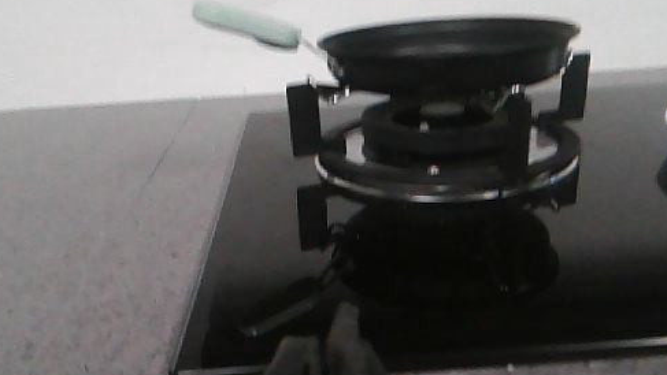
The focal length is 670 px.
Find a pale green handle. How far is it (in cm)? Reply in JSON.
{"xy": [274, 32], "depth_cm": 37.9}
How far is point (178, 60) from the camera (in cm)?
69.9
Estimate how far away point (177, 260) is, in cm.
35.5
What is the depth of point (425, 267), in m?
0.322
